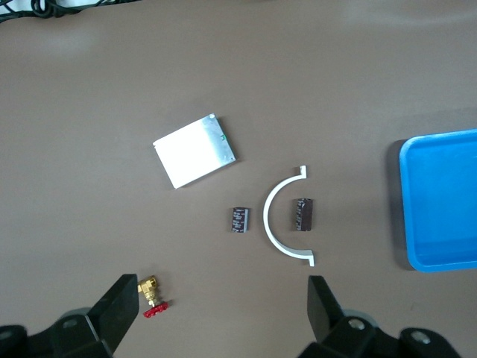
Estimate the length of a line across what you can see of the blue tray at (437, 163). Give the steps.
True span ≈ 26.1 cm
Opposite edges: (438, 134), (438, 271)
Span in the image = 271 - 134 = 137 px
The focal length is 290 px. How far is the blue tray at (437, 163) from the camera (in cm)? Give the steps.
Depth = focal length * true span / span in the image = 290 * 26.1 / 137 = 55.2 cm
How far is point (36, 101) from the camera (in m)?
0.593
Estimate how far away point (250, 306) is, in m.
0.604
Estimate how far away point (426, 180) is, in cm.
56.9
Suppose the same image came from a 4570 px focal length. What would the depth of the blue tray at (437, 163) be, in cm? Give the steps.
Depth = focal length * true span / span in the image = 4570 * 26.1 / 137 = 870.6 cm
